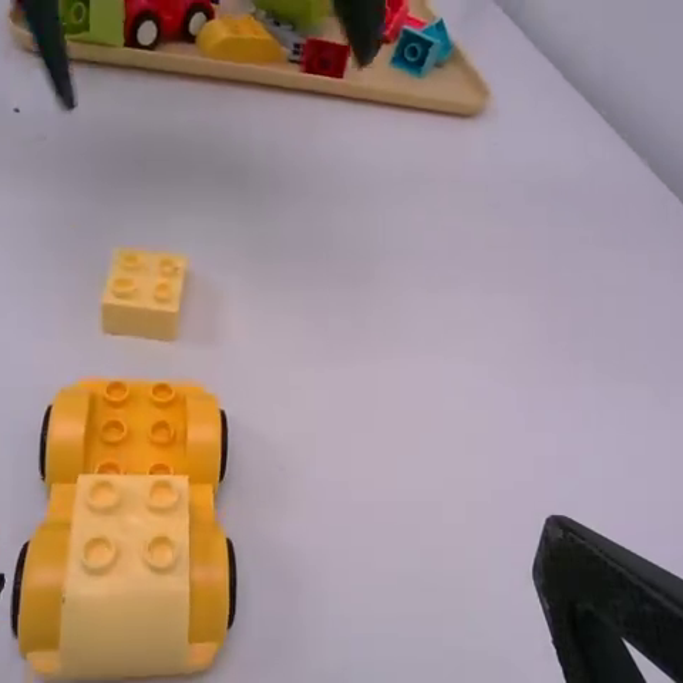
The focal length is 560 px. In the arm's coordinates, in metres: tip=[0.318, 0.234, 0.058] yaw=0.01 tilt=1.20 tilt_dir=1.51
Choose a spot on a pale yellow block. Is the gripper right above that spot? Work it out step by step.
Pale yellow block: at (125, 585)
Where the gripper would land: (211, 663)
Offset right in the picture ~ -0.025 m
Offset up in the picture ~ 0.012 m
Picture right, in the arm's axes = (cos(yaw), sin(yaw)) = (cos(0.01), sin(0.01)) = (1.000, 0.010)
Picture up, in the arm's axes = (-sin(yaw), cos(yaw)) = (-0.010, 1.000)
Move = offset right * picture right + offset up * picture up = -0.025 * (1.000, 0.010) + 0.012 * (-0.010, 1.000) = (-0.025, 0.012) m
Goal = tip + move = (0.318, 0.234) + (-0.025, 0.012) = (0.293, 0.246) m
Length of the move = sqrt((-0.025)**2 + 0.012**2) = 0.028 m
Lined up (within 0.02 m)? 0.028 >= 0.02, so no
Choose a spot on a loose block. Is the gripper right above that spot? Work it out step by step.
Loose block: at (144, 293)
Where the gripper would land: (211, 663)
Offset right in the picture ~ -0.038 m
Offset up in the picture ~ 0.137 m
Picture right, in the arm's axes = (cos(yaw), sin(yaw)) = (cos(0.01), sin(0.01)) = (1.000, 0.010)
Picture up, in the arm's axes = (-sin(yaw), cos(yaw)) = (-0.010, 1.000)
Move = offset right * picture right + offset up * picture up = -0.038 * (1.000, 0.010) + 0.137 * (-0.010, 1.000) = (-0.039, 0.137) m
Goal = tip + move = (0.318, 0.234) + (-0.039, 0.137) = (0.279, 0.371) m
Length of the move = sqrt((-0.039)**2 + 0.137**2) = 0.142 m
Lined up (within 0.02 m)? 0.142 >= 0.02, so no
